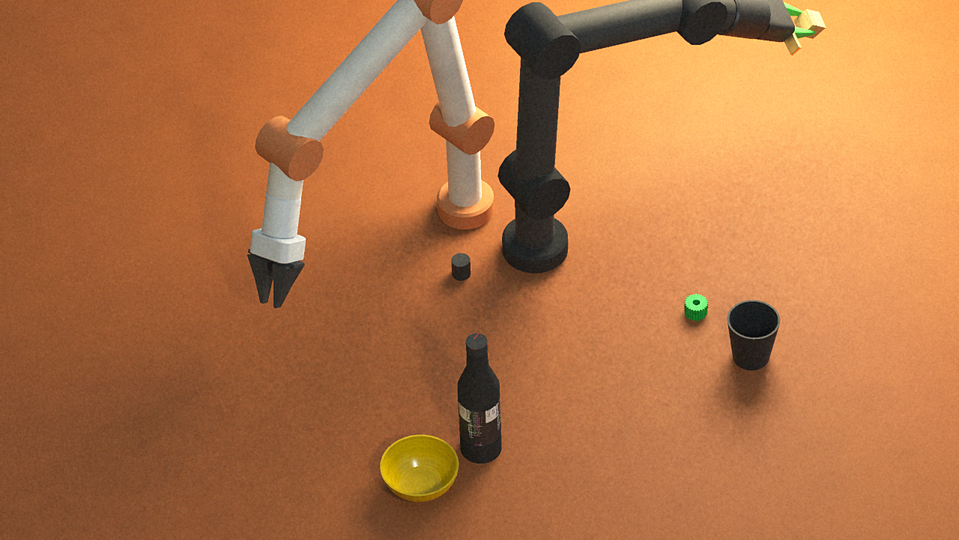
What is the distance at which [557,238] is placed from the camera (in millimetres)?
4047

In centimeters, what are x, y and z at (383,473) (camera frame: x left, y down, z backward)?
(13.6, 28.8, -372.9)

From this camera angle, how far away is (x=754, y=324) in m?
3.909

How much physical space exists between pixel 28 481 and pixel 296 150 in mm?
613

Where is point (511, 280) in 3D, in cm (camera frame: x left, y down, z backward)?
(-4.9, 1.6, -403.9)

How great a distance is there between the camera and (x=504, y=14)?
4.460m

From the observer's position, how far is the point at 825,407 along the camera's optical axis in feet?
12.620

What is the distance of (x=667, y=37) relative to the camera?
4409mm

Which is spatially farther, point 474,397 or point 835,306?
point 835,306

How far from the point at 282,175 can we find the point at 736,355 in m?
0.718

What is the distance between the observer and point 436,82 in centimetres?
390.3

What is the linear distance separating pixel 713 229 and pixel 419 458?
64.3 cm

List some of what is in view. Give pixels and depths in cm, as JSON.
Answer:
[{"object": "bowl", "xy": [419, 467], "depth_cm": 378.5}, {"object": "cup", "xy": [752, 333], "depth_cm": 392.0}]

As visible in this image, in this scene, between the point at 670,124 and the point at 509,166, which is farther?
the point at 670,124

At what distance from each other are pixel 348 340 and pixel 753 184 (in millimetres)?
706

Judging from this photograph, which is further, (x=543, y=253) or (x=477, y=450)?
(x=543, y=253)

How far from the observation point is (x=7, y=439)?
3848 millimetres

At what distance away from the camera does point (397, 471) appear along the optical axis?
377.4 cm
